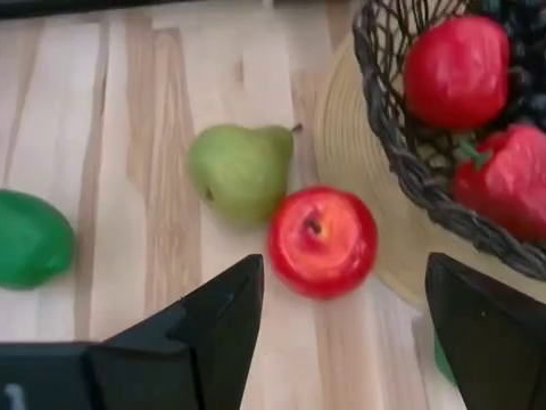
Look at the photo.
Question: Which is closer: the spot at pixel (315, 68), the red apple @ (321, 242)? Answer in a sentence.
Answer: Looking at the spot at pixel (315, 68) and the red apple @ (321, 242), what sits nearer the lens is the red apple @ (321, 242).

Question: Does the yellow-green pear sit beyond the 53 cm mark from the camera? Answer yes or no.
Answer: no

Question: Camera distance of the spot at pixel (344, 48)? Answer in a sentence.
Answer: From the lens, the spot at pixel (344, 48) is about 35.0 cm away.

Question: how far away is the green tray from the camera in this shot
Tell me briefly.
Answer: This photo doesn't show any green tray.

